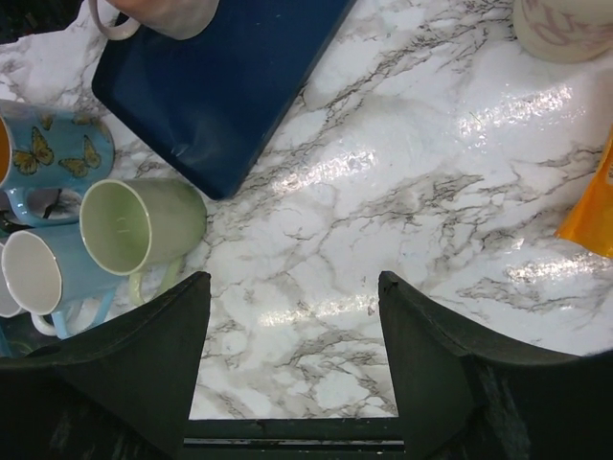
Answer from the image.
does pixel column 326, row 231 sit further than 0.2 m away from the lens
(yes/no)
Yes
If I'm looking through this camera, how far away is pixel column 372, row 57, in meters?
About 0.322 m
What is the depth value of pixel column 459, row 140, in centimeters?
About 30.7 cm
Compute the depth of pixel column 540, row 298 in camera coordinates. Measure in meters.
About 0.304 m
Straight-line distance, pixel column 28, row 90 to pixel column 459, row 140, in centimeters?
About 51.9 cm
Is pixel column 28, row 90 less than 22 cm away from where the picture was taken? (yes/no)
No
